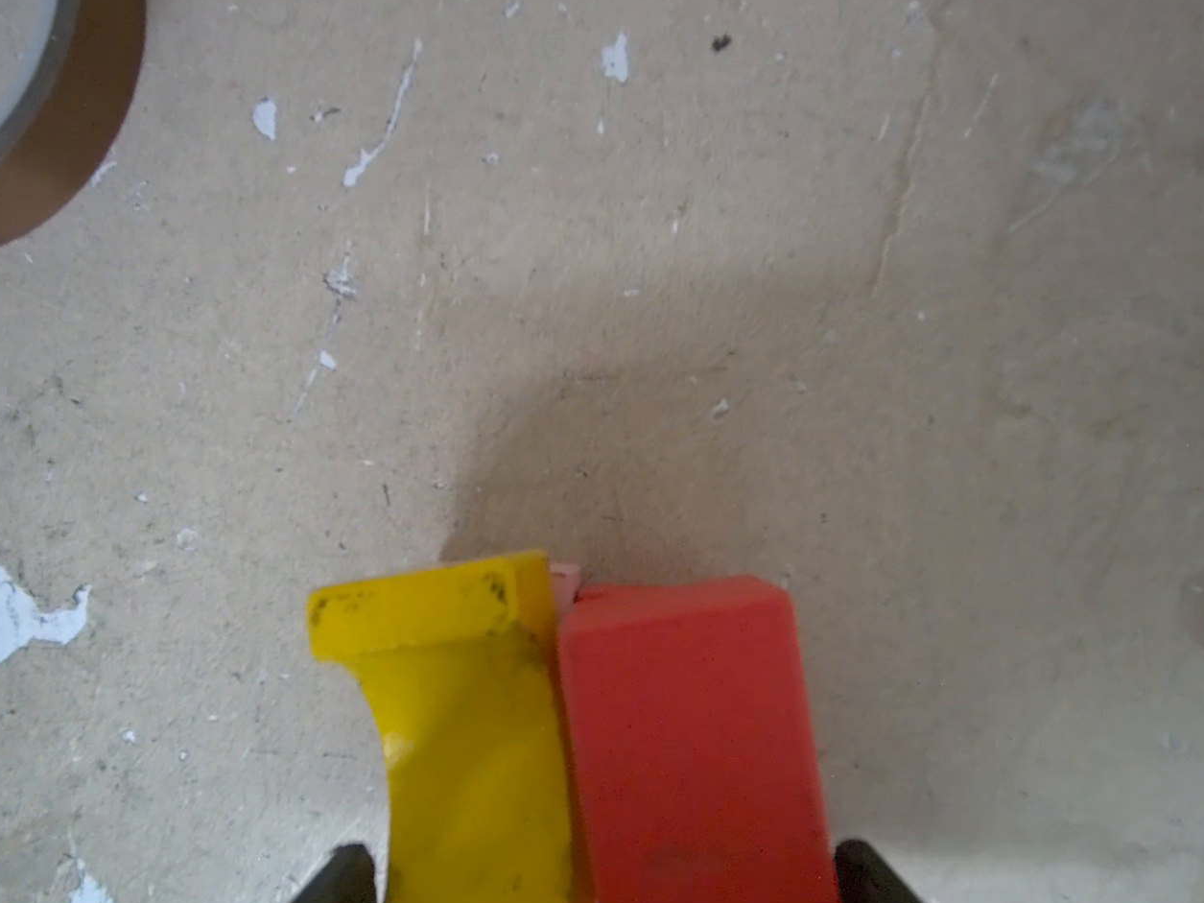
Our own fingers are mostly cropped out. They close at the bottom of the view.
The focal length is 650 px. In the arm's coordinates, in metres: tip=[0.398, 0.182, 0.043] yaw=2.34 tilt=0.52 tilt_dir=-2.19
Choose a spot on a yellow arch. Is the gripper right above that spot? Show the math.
Yellow arch: pixel (476, 840)
Where the gripper would land: (592, 884)
Gap right in the picture: about -0.015 m
Gap up in the picture: about 0.008 m
Picture right, in the arm's axes = (cos(yaw), sin(yaw)) = (cos(2.34), sin(2.34)) = (-0.696, 0.718)
Picture up, in the arm's axes = (-sin(yaw), cos(yaw)) = (-0.718, -0.696)
Move = gap right * picture right + gap up * picture up = -0.015 * (-0.696, 0.718) + 0.008 * (-0.718, -0.696) = (0.005, -0.016) m
Target = tip + move = (0.398, 0.182) + (0.005, -0.016) = (0.403, 0.166) m
Distance to move = sqrt(0.005^2 + (-0.016)^2) = 0.017 m
Lined up (within 0.02 m)? 0.017 < 0.02, so yes
